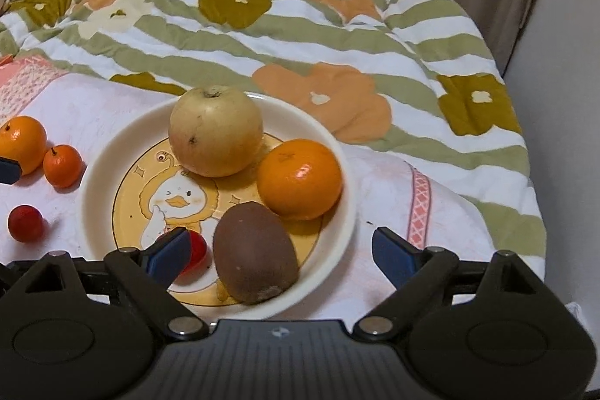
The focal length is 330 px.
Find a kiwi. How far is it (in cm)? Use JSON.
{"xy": [255, 252], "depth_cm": 17.5}
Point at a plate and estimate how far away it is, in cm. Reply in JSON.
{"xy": [343, 235], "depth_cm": 19.5}
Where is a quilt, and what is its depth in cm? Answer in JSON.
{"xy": [274, 31], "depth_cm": 74.7}
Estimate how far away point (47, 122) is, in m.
0.299
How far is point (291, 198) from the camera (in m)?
0.205
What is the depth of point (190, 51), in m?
0.717
